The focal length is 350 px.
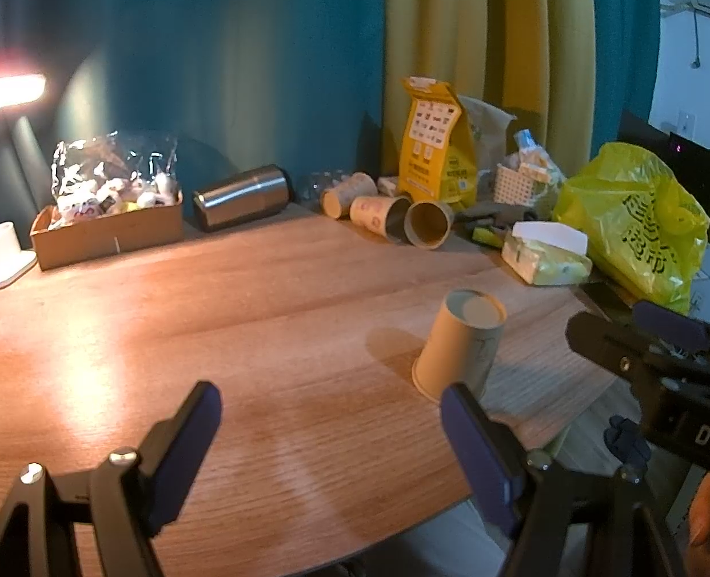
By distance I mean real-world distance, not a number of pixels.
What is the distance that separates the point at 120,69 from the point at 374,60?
487 mm

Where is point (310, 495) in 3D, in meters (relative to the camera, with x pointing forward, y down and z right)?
(0.203, 0.138, -0.027)

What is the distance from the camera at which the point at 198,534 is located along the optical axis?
0.163 meters

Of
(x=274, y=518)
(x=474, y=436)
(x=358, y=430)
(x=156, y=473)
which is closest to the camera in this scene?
(x=156, y=473)

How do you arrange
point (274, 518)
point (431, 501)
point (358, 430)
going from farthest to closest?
point (358, 430) → point (431, 501) → point (274, 518)

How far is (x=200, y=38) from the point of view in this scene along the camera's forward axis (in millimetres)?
436

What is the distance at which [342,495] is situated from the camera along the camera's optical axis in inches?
8.10

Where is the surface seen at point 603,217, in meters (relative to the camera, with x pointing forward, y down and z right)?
(0.447, -0.114, 0.396)

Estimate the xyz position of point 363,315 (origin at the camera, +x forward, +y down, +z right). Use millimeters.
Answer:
(383, 29, 10)

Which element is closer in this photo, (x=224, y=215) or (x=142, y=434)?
(x=142, y=434)

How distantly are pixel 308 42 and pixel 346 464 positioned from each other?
659 millimetres

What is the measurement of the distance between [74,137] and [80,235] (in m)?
0.178

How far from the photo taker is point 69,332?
0.291m

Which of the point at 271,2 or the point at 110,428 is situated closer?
the point at 110,428

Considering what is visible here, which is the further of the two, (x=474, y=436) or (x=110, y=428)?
(x=110, y=428)

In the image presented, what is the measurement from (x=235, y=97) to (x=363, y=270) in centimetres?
39.4

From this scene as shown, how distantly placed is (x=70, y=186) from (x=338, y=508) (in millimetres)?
548

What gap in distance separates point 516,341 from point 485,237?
242mm

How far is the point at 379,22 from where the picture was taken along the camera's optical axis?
56.6cm

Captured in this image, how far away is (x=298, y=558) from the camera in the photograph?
0.535 ft

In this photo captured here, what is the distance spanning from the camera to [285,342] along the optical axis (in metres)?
0.332

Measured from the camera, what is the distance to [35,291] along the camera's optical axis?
13.37 inches

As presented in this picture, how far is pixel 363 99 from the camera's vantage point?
0.659 metres
